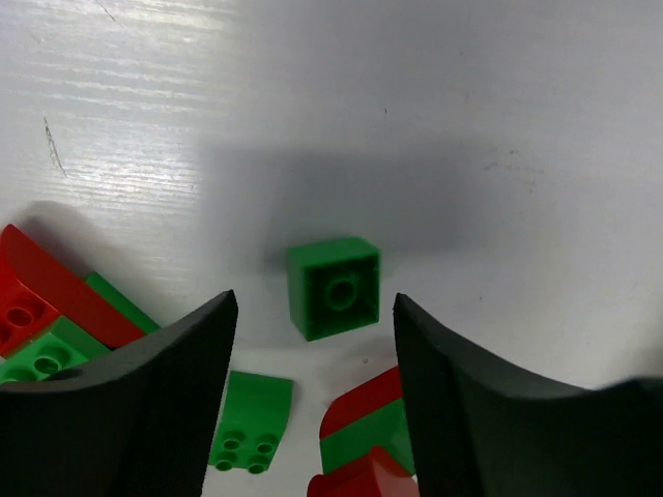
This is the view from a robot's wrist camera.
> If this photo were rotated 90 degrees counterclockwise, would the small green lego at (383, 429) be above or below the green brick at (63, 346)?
above
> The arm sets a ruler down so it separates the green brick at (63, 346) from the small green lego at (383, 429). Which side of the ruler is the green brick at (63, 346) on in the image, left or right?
left
